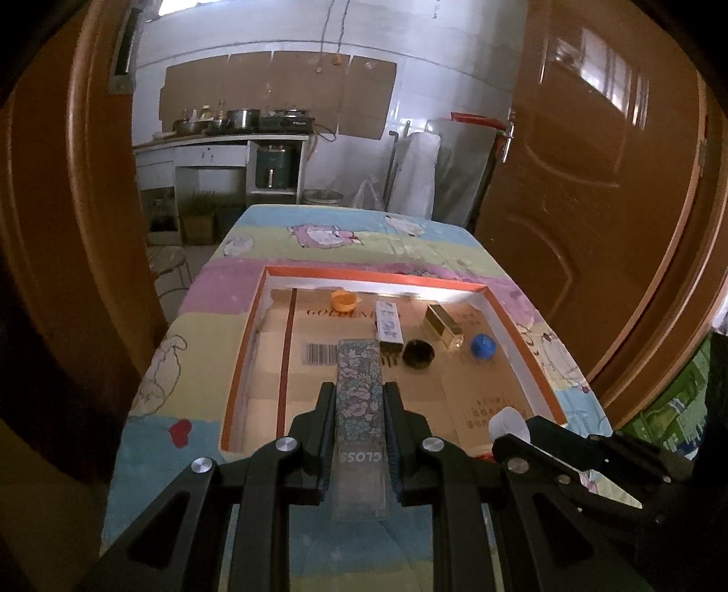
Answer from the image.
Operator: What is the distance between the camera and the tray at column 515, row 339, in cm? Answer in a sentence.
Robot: Seen from the camera, the tray at column 515, row 339 lies at a depth of 29.9cm.
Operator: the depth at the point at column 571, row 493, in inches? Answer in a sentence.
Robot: The point at column 571, row 493 is at a depth of 1.9in.
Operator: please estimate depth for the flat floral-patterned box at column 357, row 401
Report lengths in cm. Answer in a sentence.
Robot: The range from the camera to the flat floral-patterned box at column 357, row 401 is 10.9cm.
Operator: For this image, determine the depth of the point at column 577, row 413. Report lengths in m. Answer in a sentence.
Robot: In this image, the depth of the point at column 577, row 413 is roughly 0.251m.
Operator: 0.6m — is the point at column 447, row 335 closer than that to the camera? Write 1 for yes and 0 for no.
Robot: 1
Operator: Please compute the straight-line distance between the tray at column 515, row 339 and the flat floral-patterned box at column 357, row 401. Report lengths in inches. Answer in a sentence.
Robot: In the real scene, the tray at column 515, row 339 and the flat floral-patterned box at column 357, row 401 are separated by 10.5in, point to point.
